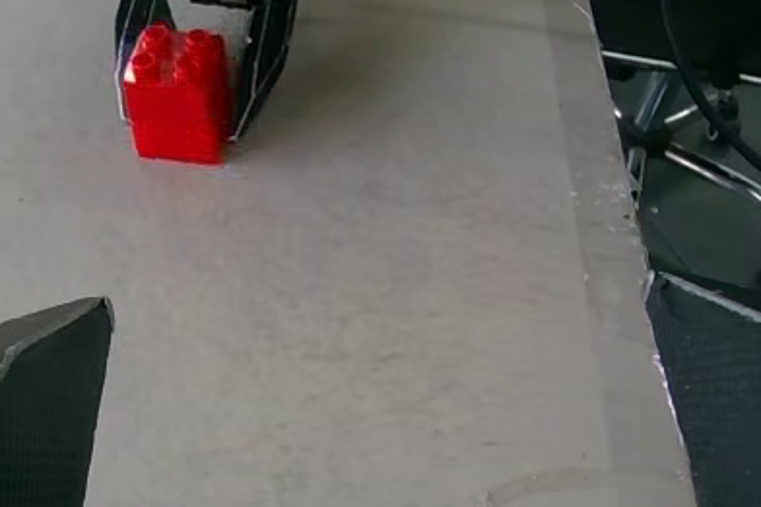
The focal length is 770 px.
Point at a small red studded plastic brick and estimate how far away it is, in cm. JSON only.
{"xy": [175, 70], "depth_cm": 26.4}
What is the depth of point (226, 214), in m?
0.275
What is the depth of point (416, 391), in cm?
22.9
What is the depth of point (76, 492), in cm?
8.8
